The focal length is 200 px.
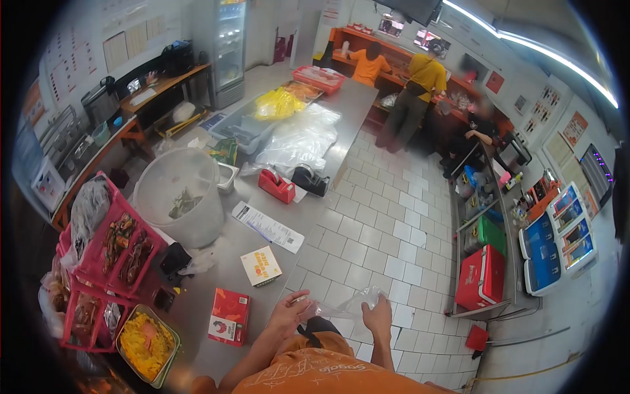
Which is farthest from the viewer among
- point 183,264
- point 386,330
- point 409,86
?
point 409,86

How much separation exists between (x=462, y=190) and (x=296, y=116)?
2.255 metres

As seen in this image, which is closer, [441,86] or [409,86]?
[441,86]

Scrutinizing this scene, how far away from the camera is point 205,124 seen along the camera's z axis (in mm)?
1118

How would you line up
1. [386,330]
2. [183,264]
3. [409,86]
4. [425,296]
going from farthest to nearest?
[409,86]
[425,296]
[183,264]
[386,330]

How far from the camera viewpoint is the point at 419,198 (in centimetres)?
215.6

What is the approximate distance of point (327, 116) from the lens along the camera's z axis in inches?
47.17

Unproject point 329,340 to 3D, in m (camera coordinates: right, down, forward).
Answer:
(0.028, 0.429, 0.472)

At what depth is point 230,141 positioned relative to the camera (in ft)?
2.755

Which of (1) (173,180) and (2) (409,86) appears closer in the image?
(1) (173,180)

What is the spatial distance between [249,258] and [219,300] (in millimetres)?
181

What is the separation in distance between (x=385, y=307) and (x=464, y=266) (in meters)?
1.624

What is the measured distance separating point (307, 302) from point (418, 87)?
2.276m

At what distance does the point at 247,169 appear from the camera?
873mm

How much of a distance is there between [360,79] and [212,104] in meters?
1.983

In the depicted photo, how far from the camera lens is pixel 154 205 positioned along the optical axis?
0.611 m

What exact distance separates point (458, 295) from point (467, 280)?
0.522 feet

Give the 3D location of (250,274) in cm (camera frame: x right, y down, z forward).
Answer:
(-22.3, 26.4, 58.8)

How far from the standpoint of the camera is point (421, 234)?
6.172 ft

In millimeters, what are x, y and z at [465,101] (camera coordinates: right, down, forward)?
(2303, -1448, 2329)

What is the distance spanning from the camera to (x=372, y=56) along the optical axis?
208.1 cm

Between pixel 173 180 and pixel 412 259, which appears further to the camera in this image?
pixel 412 259

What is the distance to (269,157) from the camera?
920mm
